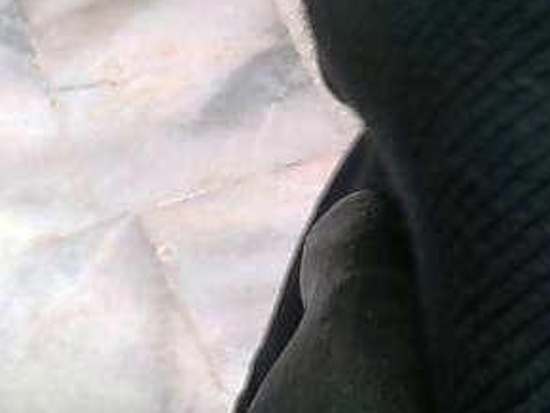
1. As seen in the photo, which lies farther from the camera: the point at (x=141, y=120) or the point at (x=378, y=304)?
Ranking the point at (x=141, y=120) and the point at (x=378, y=304) by depth, the farther comes out as the point at (x=141, y=120).
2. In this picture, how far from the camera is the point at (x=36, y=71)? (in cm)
In this image, the depth of the point at (x=36, y=71) is roughly 95.6 cm.
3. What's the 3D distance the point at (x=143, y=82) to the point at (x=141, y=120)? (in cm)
distance from the point at (x=143, y=82) to the point at (x=141, y=120) is roughly 5.5 cm
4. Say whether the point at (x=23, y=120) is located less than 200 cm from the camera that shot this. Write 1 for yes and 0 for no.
1
